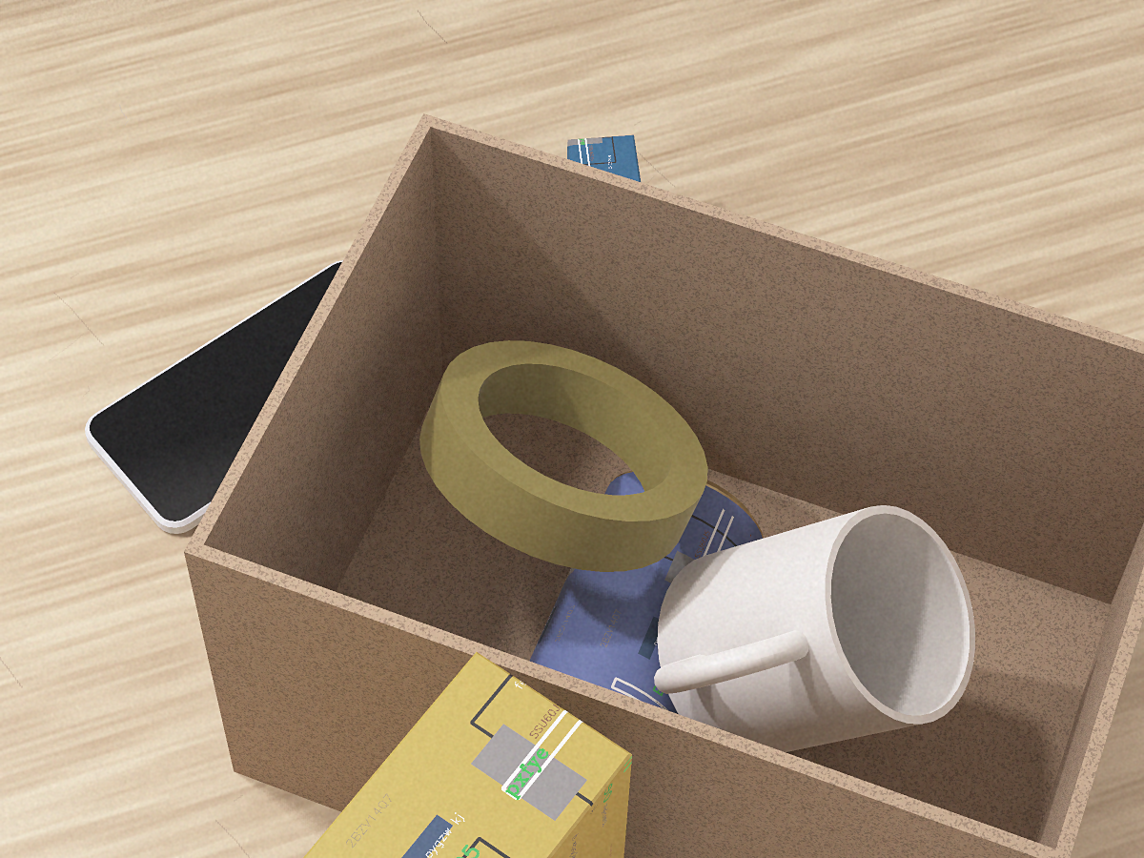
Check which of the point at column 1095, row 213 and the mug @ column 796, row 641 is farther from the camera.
the point at column 1095, row 213
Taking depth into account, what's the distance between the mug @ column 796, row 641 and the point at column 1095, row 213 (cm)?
34.7 centimetres
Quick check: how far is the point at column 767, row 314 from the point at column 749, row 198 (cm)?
19.3 centimetres
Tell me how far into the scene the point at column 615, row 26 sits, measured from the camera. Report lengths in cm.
119.0 centimetres
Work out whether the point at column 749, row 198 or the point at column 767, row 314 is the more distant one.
the point at column 749, row 198
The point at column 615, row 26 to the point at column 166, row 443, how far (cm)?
30.2 centimetres
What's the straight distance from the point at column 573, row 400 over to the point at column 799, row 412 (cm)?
9.1 centimetres
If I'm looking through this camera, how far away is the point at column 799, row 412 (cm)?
99.9 centimetres
